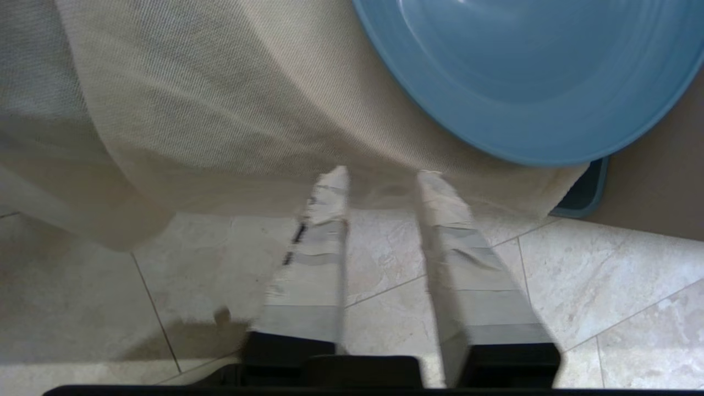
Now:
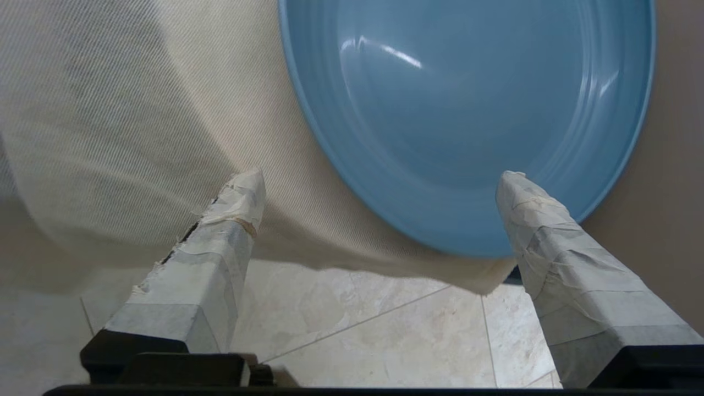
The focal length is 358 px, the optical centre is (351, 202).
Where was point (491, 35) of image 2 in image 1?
out of view
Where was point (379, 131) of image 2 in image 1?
[429, 40]
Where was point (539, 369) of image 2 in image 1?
[583, 333]
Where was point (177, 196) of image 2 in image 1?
[231, 112]
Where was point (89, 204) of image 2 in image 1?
[150, 123]
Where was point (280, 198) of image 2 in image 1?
[332, 109]
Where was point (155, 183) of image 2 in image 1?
[210, 99]
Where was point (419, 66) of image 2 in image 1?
out of view
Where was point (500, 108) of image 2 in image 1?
[556, 15]
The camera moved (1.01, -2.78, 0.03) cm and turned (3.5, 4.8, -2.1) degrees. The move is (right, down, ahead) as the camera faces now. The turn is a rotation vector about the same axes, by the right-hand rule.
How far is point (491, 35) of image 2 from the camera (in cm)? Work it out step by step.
Match in image 1: out of view, so can't triangulate
Estimated depth ≈ 18.2 cm
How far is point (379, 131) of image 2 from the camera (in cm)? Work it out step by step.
Match in image 1: (429, 40)
Lens distortion: small
Without the rotation = (429, 40) rotated by (-3.5, -4.8, 2.1) degrees = (402, 70)
Disparity in y = 70 - 131 = -61 px
Pixels from centre = 70 - 202 = -132 px
Depth = (focal length · move down - pixels from centre · move ahead) / disparity = (358 · (-2.78) - (-132) · 0.03) / (-61) = (-995.24 - (-3.96)) / (-61) = -991.28 / (-61) = 16.3 cm
